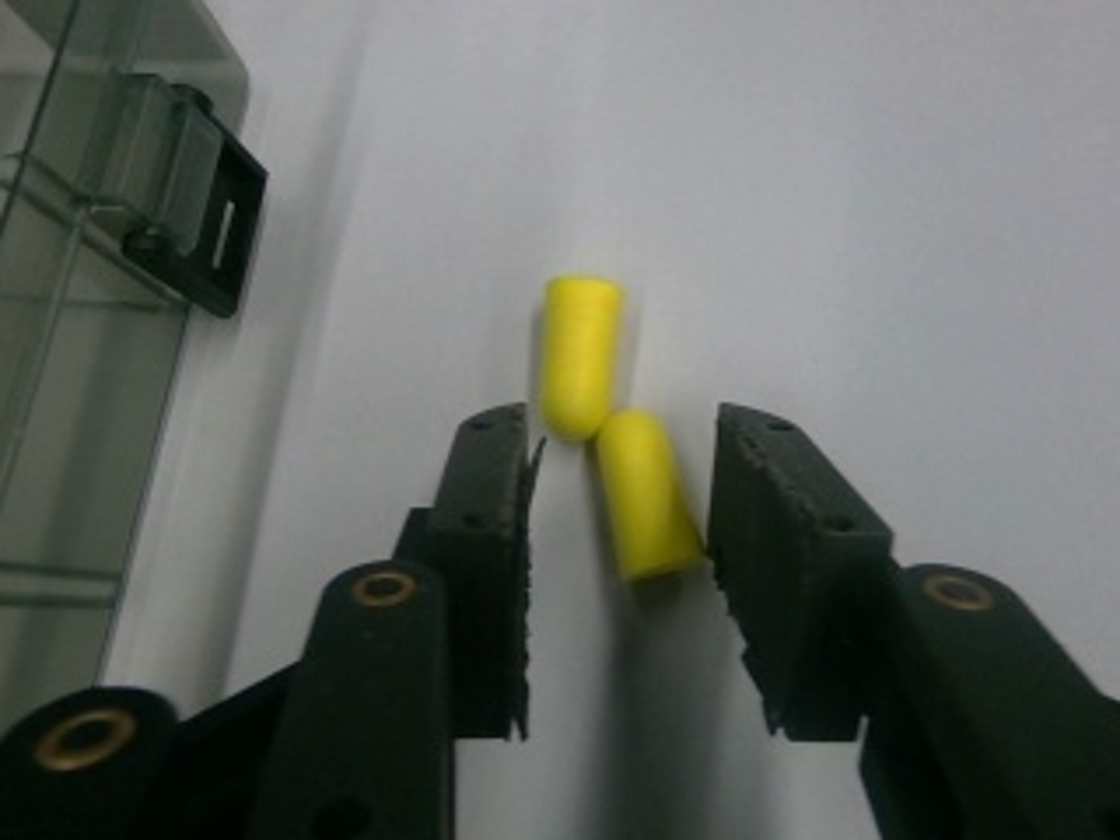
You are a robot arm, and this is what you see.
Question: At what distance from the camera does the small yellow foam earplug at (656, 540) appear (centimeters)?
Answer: Approximately 9.5 cm.

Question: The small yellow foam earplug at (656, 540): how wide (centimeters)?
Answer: I'd estimate 1.1 cm.

